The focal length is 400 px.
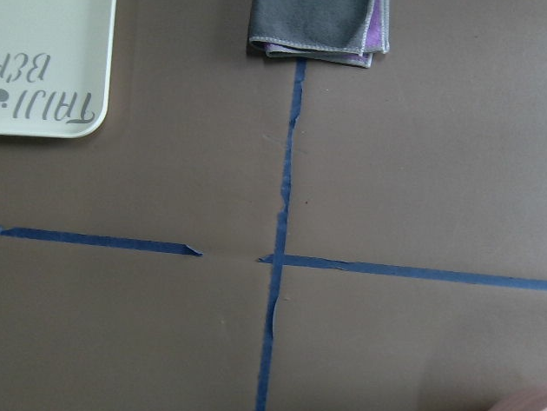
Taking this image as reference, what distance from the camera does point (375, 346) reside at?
386 millimetres

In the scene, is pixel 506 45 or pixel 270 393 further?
pixel 506 45

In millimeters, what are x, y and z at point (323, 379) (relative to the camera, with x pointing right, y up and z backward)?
(48, -166, -383)

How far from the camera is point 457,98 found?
402mm

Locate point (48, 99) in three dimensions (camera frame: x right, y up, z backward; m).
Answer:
(-0.221, 0.104, -0.394)

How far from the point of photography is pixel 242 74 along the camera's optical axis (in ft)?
1.312

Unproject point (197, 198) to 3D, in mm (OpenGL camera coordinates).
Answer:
(-74, 7, -392)

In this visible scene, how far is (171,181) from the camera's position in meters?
0.392

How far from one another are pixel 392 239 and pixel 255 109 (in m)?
0.185

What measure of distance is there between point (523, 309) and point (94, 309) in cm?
41.6

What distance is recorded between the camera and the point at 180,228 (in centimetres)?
39.0

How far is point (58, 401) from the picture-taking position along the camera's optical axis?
377 mm

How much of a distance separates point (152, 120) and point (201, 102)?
0.052m

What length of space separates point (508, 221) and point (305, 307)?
0.714ft

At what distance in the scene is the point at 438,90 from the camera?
40.2cm

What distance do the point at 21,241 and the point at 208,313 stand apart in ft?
0.635

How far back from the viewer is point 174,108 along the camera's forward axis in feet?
1.302

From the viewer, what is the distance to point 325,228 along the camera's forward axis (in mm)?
392

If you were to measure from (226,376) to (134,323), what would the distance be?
10.1 cm
